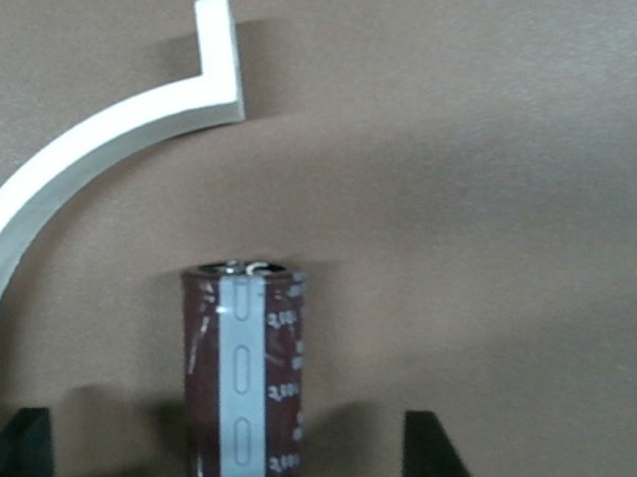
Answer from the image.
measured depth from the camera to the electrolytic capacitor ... 133 millimetres
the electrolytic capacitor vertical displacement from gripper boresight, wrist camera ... up by 23 millimetres
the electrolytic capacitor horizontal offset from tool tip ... right by 6 millimetres
